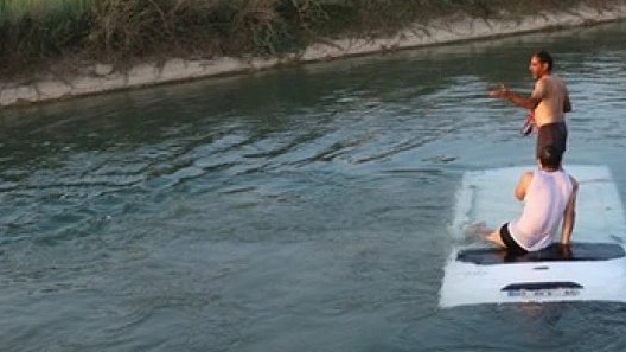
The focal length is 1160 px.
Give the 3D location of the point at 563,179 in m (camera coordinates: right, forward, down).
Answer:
(2.03, 9.31, 0.03)

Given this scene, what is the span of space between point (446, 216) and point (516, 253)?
2.11 metres

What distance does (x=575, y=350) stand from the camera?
7.79 metres

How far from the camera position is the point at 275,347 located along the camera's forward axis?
8.39 metres

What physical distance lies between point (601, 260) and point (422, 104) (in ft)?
29.6

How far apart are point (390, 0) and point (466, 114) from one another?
7944 millimetres

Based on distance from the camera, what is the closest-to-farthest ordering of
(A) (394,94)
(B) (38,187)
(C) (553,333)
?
(C) (553,333)
(B) (38,187)
(A) (394,94)

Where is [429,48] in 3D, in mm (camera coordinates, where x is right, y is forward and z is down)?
(2434, 24225, -2673)

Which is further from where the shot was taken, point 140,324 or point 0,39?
point 0,39

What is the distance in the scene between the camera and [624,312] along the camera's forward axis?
331 inches

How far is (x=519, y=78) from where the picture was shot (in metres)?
19.6

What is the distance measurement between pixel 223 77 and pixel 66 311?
12.6 metres

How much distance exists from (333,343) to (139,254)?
10.1 ft

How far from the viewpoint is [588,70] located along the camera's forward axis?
20.3 m

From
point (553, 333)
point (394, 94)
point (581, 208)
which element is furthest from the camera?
point (394, 94)

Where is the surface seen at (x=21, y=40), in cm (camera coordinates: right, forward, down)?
(-490, 2046, -228)

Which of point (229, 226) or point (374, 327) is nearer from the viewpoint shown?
point (374, 327)

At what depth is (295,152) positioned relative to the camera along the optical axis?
48.8 feet

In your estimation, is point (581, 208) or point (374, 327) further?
point (581, 208)

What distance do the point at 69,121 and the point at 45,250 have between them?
281 inches

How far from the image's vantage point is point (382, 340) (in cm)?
831

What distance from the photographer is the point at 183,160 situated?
14691 mm

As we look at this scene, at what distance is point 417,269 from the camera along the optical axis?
9.77 m
